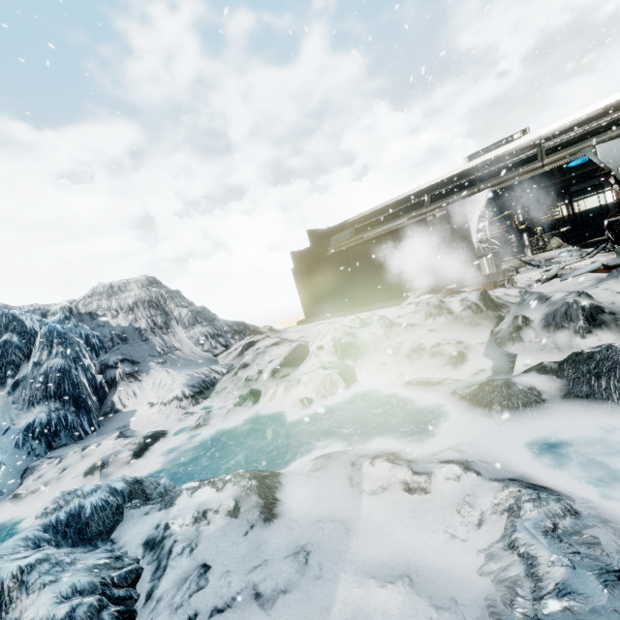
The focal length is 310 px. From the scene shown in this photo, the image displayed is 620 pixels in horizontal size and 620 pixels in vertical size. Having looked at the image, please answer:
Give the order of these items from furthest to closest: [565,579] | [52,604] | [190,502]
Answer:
[190,502] → [52,604] → [565,579]

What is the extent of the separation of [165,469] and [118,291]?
495 inches

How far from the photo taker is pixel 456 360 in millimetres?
6012

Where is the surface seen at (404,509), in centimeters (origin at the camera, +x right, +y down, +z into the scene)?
(93, 196, 305)

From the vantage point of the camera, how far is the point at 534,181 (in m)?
14.4

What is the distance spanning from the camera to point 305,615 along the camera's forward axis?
7.54 feet

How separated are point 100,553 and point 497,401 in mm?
5095

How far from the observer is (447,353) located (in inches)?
248

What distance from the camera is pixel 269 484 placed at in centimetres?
391

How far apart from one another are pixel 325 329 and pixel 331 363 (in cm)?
267

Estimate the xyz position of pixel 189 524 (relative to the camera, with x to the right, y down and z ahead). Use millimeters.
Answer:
(-1318, 2346, 3389)

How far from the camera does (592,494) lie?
285 cm

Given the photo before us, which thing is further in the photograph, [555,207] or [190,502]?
[555,207]

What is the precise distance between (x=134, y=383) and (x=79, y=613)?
9670mm

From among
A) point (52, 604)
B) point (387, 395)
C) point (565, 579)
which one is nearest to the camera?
point (565, 579)

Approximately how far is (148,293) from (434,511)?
628 inches

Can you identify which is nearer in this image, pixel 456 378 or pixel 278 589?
pixel 278 589

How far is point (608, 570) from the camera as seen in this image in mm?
1963

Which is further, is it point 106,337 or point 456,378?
point 106,337

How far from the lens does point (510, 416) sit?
4.13 metres

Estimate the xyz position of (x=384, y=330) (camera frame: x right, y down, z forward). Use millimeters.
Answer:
(1961, 551, 8203)

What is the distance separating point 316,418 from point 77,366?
365 inches

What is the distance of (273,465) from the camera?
5.14 meters
